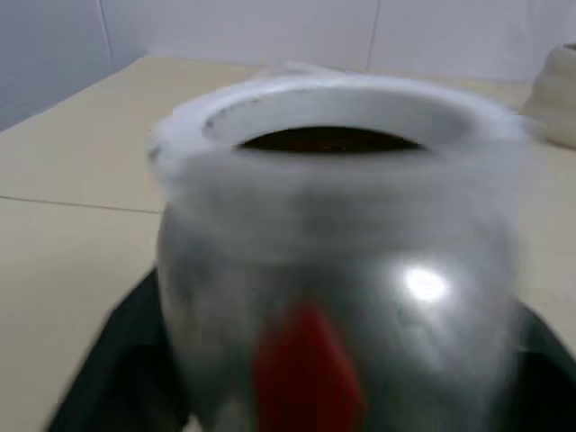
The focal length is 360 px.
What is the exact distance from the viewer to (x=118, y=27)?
54.6 centimetres

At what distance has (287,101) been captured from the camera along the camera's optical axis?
0.240 ft

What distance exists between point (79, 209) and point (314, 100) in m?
0.18

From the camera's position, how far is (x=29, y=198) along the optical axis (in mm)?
215

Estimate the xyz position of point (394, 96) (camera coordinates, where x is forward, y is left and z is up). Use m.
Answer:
(0.073, -0.022, 0.025)

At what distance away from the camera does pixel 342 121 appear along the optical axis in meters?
0.07

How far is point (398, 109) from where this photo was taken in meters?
0.07

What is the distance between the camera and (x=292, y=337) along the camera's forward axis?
5.8cm

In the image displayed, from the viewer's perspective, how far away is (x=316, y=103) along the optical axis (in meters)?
0.07

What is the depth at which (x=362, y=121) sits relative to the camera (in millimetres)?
73

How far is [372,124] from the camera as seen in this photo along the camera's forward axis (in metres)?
0.07

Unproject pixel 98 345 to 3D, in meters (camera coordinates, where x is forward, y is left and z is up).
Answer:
(0.060, 0.033, -0.022)

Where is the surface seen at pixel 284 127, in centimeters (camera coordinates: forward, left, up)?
(7.2, 0.1, 1.8)
